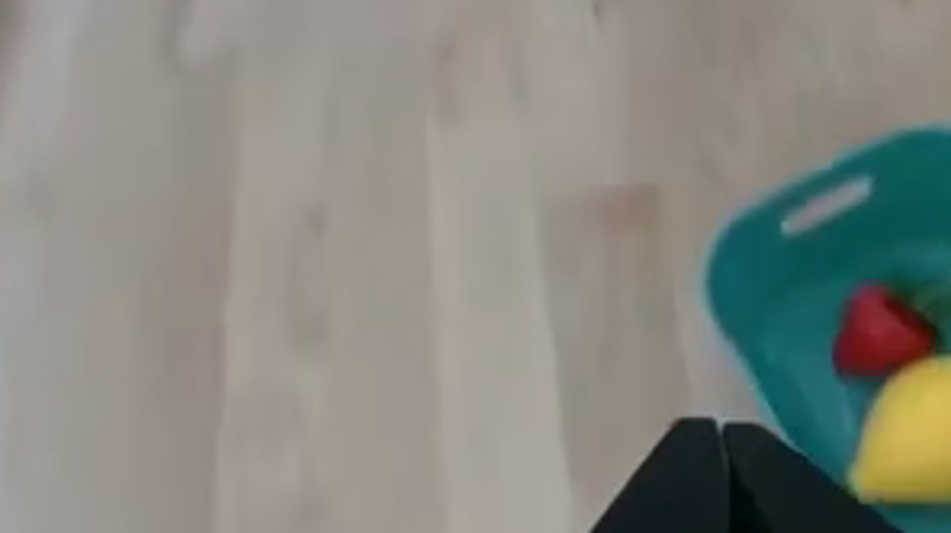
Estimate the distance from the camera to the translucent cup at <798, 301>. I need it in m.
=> This photo doesn't show any translucent cup.
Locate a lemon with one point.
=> <939, 428>
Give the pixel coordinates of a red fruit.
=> <888, 329>
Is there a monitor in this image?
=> No
